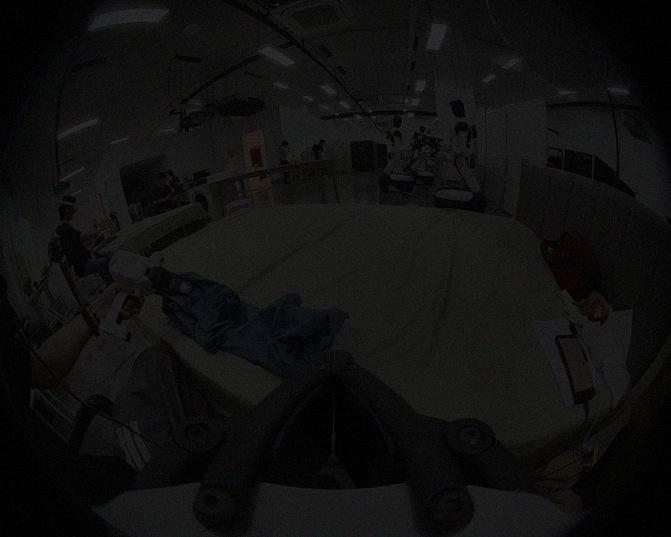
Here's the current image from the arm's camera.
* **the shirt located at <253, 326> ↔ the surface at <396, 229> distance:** 25 in
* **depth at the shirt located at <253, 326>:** 13 in
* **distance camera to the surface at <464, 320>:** 13 in
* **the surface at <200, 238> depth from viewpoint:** 37 in
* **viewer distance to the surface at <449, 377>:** 10 in
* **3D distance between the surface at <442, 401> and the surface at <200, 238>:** 49 in
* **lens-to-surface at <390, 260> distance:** 22 in
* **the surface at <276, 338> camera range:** 12 in
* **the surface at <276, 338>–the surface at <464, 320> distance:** 14 in
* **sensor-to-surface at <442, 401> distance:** 8 in
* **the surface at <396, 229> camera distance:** 30 in
